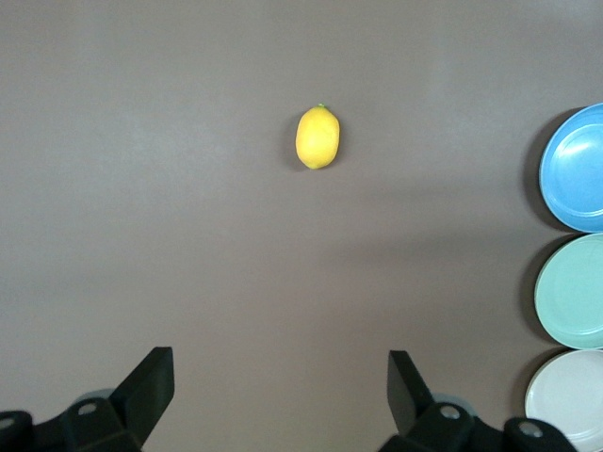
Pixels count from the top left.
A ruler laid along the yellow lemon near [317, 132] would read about 0.088 metres.
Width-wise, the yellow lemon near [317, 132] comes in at 0.059 metres.
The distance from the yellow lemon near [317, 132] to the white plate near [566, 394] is 0.616 metres.
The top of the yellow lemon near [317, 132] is 0.056 metres above the tabletop.
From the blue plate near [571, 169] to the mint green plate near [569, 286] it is 0.192 metres.
